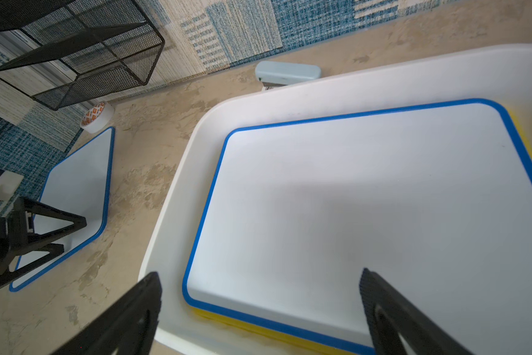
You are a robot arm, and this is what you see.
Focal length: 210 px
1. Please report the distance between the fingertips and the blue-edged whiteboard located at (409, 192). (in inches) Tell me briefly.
approx 6.7 inches
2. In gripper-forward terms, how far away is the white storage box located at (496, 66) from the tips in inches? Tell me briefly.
Approximately 5.6 inches.
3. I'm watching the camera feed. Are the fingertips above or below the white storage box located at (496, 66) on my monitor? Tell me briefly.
In the photo, the fingertips are below the white storage box located at (496, 66).
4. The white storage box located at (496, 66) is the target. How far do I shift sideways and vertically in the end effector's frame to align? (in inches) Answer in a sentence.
The sideways and vertical offset from the gripper's axis to the white storage box located at (496, 66) is 8.2 inches to the right and 3.3 inches up.
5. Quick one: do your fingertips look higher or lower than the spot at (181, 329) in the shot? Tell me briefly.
The fingertips are higher in the shot.
